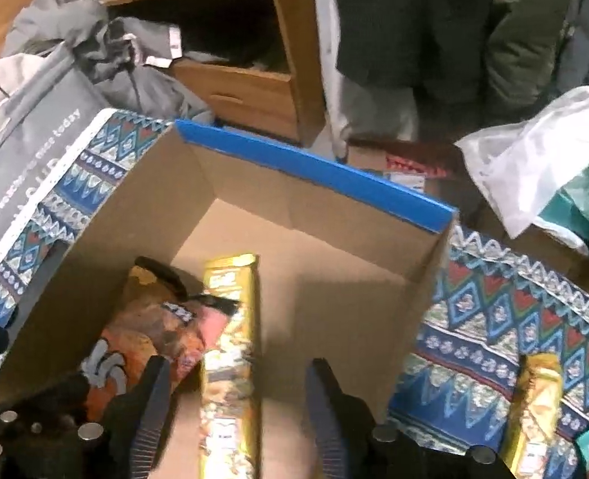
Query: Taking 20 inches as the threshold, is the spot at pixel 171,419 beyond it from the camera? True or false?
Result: False
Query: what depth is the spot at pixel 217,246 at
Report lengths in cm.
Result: 33.0 centimetres
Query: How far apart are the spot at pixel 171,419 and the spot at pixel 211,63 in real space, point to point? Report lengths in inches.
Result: 33.5 inches
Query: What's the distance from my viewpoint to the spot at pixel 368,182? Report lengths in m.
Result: 0.211 metres
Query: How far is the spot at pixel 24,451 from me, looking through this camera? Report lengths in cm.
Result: 5.5 centimetres
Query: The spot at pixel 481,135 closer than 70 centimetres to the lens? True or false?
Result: True
